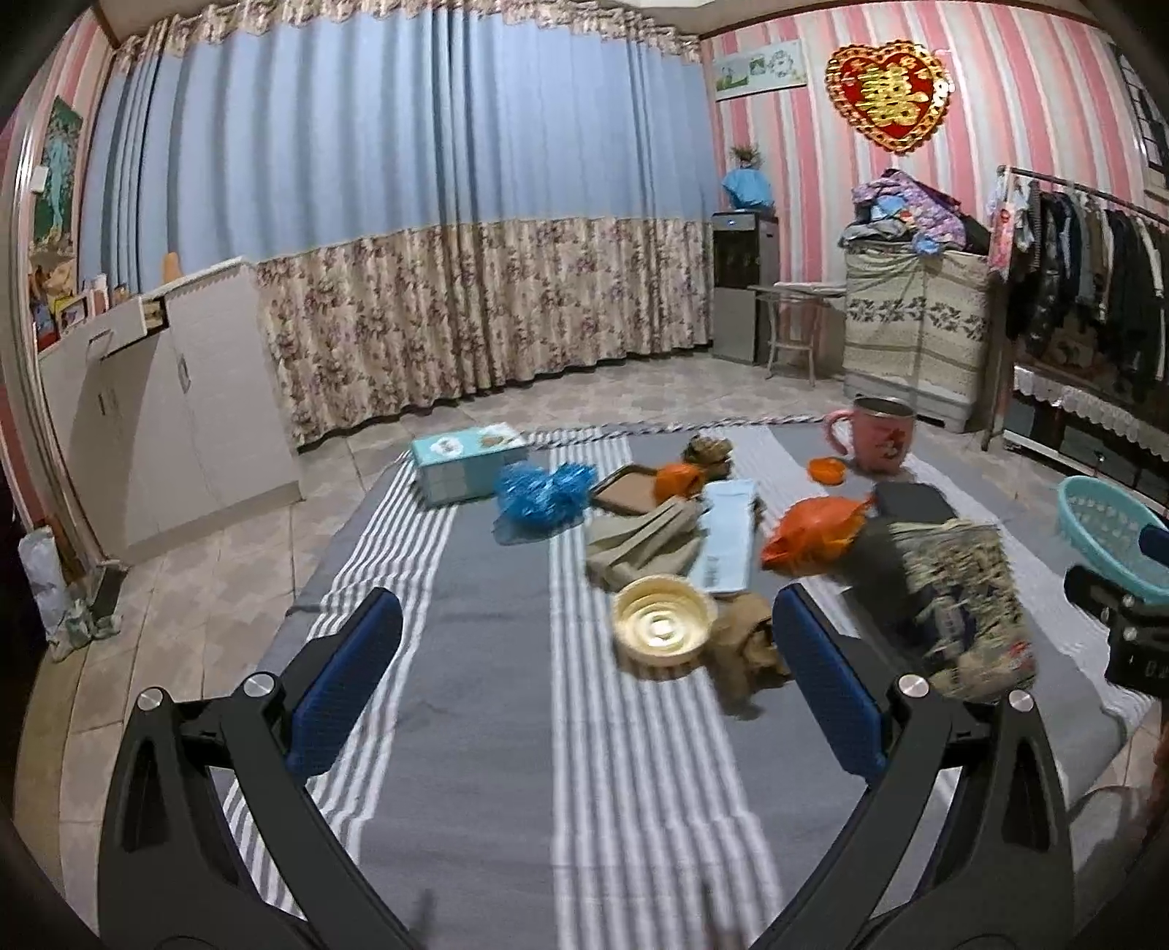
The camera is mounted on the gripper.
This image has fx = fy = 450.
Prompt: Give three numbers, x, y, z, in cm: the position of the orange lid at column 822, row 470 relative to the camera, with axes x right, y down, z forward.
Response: (24.2, 0.5, 41.6)

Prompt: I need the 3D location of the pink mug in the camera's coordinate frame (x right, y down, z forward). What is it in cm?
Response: (30.6, -4.2, 38.9)

